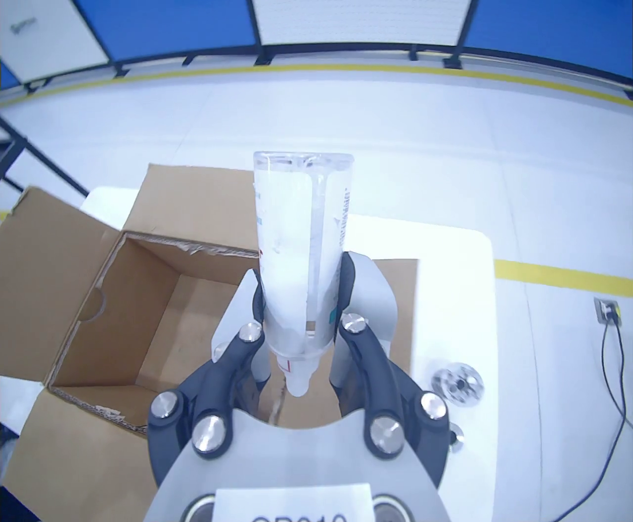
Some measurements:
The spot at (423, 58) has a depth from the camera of 1.78 meters.
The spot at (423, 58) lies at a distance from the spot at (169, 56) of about 2.20 meters.
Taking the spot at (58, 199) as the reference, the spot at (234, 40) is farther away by 1.55 meters.
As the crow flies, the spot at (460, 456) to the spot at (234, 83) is 2.45 meters.
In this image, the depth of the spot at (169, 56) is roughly 2.01 meters.
